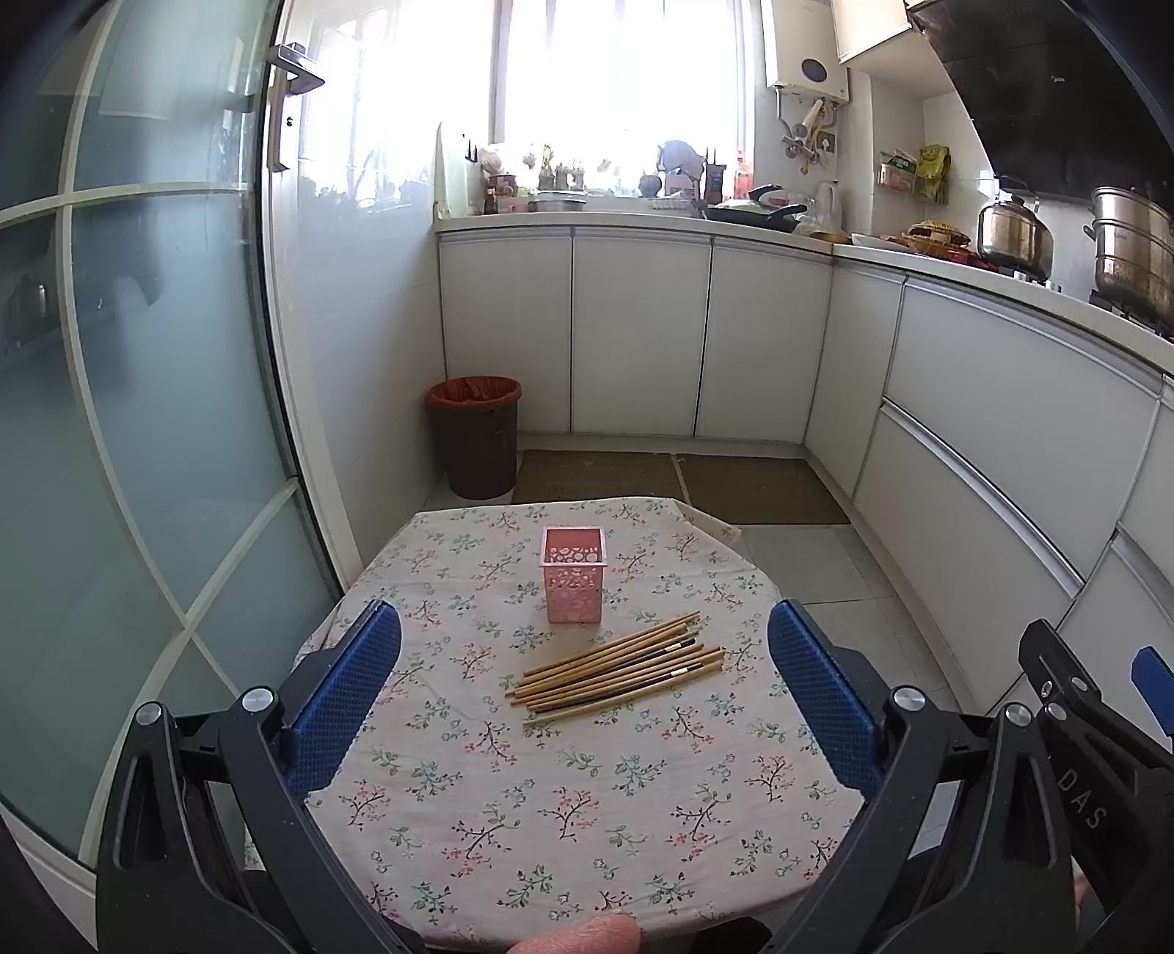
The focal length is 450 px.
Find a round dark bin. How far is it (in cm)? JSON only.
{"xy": [475, 434], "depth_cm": 116.5}
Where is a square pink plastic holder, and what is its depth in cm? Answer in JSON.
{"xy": [574, 575], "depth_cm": 51.7}
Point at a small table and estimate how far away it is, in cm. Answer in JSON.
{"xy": [456, 800], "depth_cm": 33.8}
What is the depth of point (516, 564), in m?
0.65
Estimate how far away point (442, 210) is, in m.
1.11
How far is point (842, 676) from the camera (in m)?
0.08
